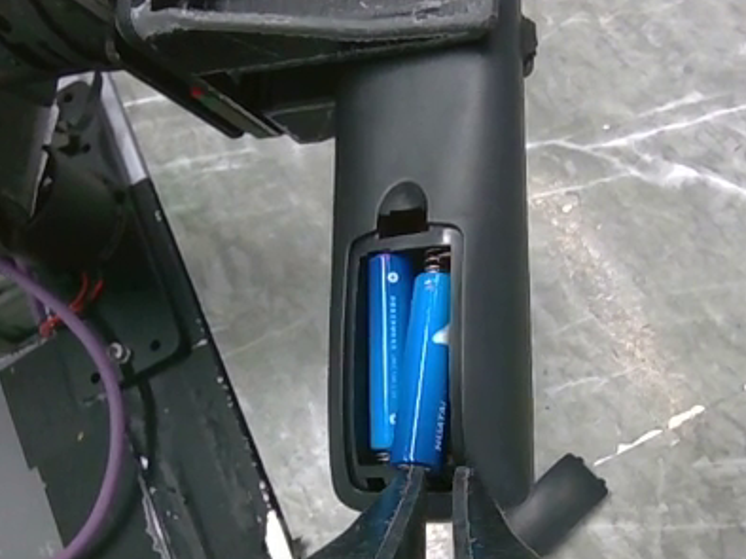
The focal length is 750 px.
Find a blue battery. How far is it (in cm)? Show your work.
Position in the image: (389, 273)
Edges: (390, 254), (390, 446)
Size in pixels = 446 - 254 = 192 px
Real size ~ 4.2 cm
Depth = focal length * real size / size in pixels = 750 * 4.2 / 192 = 16.4 cm
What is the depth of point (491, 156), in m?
0.162
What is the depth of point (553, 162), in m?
0.397
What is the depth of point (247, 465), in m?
0.396
